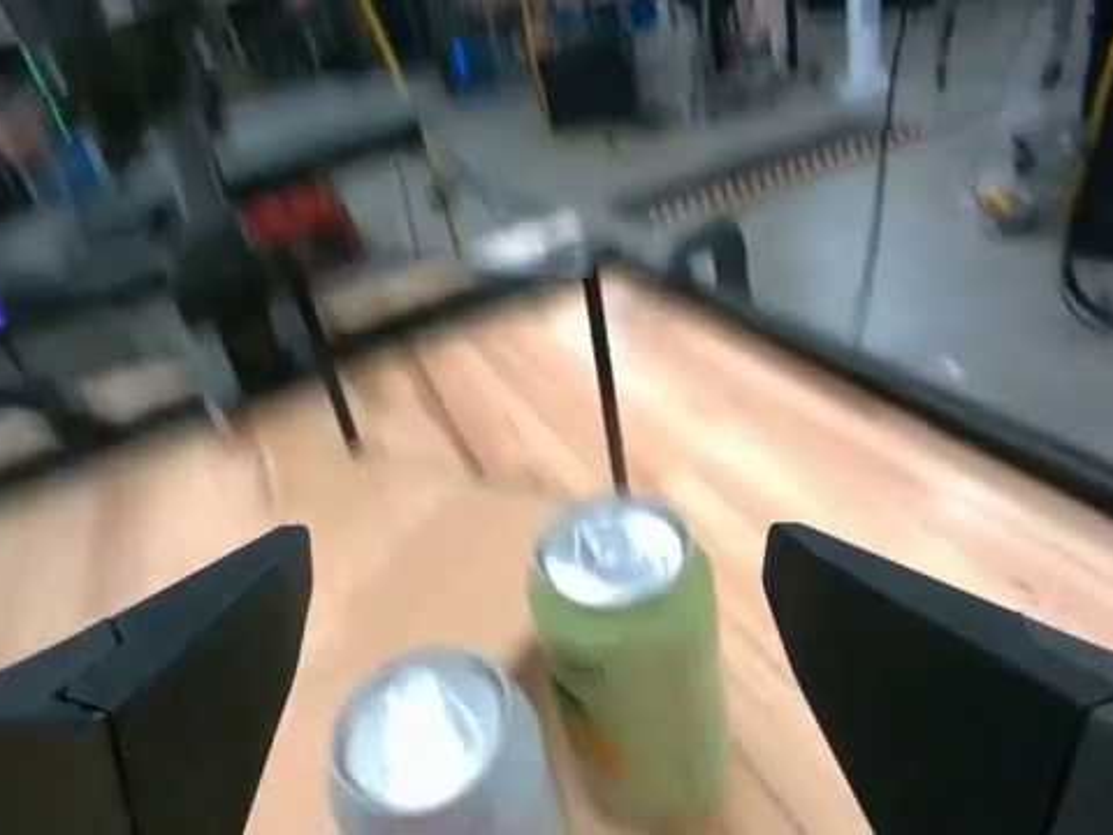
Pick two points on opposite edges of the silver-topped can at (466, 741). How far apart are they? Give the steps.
Physical span ≈ 6.1 cm
Endpoints: (332, 741), (543, 741)
Span in the image = 543 - 332 = 211 px
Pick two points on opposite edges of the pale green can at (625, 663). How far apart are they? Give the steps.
Physical span ≈ 5.7 cm
Endpoints: (553, 675), (717, 648)
Span in the image = √((717 - 553)² + (675 - 648)²) = 166 px
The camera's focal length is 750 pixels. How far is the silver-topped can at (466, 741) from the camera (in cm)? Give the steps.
Depth = focal length × physical span / span in the image = 750 × 6.1 / 211 = 21.7 cm
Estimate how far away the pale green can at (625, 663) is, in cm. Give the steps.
Depth = focal length × physical span / span in the image = 750 × 5.7 / 166 = 25.8 cm
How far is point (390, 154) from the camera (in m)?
1.097
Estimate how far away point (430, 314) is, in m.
0.750
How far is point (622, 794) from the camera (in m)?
0.283
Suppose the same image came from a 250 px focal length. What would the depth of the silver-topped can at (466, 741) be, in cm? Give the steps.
Depth = focal length × physical span / span in the image = 250 × 6.1 / 211 = 7.2 cm
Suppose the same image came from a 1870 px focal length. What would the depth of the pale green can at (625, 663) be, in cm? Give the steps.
Depth = focal length × physical span / span in the image = 1870 × 5.7 / 166 = 64.2 cm
